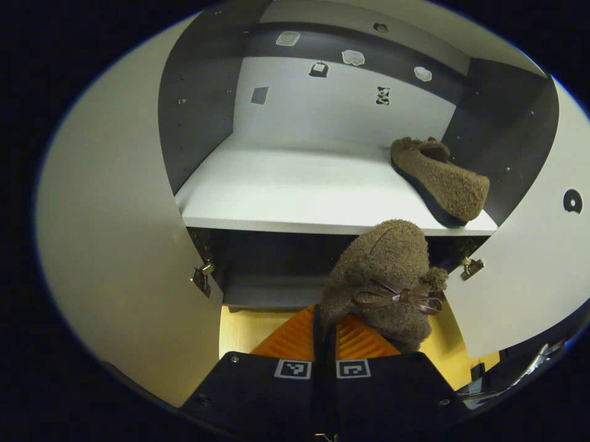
- sensor-to-spot at x=391, y=329 distance: 10 centimeters
- the spot at x=253, y=356-the spot at x=244, y=142 closer to camera: the spot at x=253, y=356
- lens-to-spot at x=287, y=335 distance: 10 centimeters
- the spot at x=221, y=102 z-depth: 25 centimeters
- the spot at x=331, y=224 or the spot at x=384, y=158 farther away: the spot at x=384, y=158
